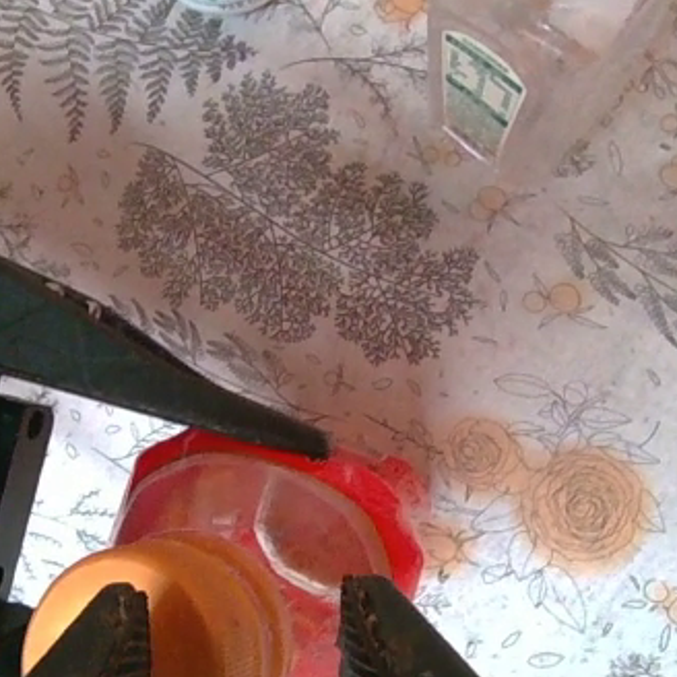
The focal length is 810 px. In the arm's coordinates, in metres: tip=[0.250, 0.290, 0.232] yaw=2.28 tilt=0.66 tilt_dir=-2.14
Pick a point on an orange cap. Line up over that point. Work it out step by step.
Orange cap: at (159, 663)
Where the gripper would land: (259, 611)
Offset right in the image ≈ -0.011 m
Offset up in the image ≈ -0.005 m
Image right, in the arm's axes = (cos(yaw), sin(yaw)) = (cos(2.28), sin(2.28)) = (-0.651, 0.759)
Image up, in the arm's axes = (-sin(yaw), cos(yaw)) = (-0.759, -0.651)
Move = offset right × image right + offset up × image up = -0.011 × (-0.651, 0.759) + (-0.005) × (-0.759, -0.651) = (0.011, -0.005) m
Target = tip + move = (0.250, 0.290) + (0.011, -0.005) = (0.261, 0.285) m
Distance to move = √(0.011² + (-0.005)²) = 0.012 m
Already lined up (within 0.02 m)? 0.012 < 0.02, so yes
